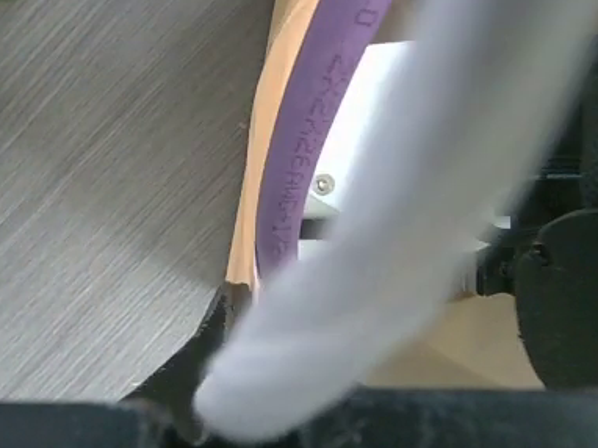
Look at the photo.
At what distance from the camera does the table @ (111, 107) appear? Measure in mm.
342
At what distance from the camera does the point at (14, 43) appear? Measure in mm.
323
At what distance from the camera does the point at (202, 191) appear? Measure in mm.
364
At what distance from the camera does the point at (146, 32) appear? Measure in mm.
339
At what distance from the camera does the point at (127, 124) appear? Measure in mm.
346
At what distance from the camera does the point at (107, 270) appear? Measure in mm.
358
